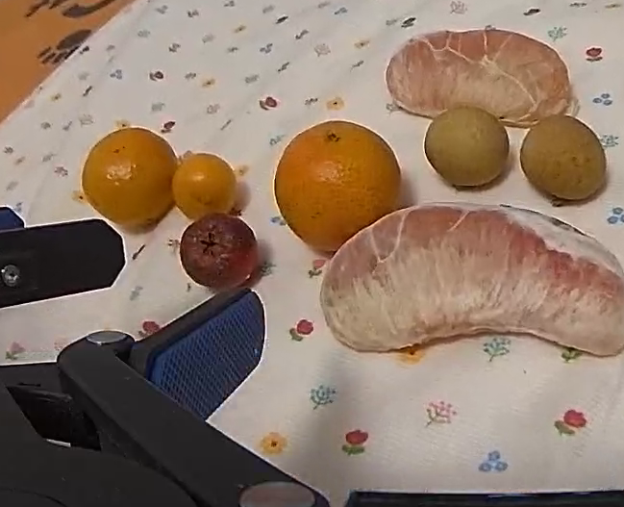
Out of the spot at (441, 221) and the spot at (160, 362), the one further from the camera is the spot at (441, 221).
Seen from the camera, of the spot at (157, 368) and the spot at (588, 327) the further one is the spot at (588, 327).
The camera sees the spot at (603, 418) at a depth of 164 mm.
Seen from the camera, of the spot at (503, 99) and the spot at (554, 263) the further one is the spot at (503, 99).
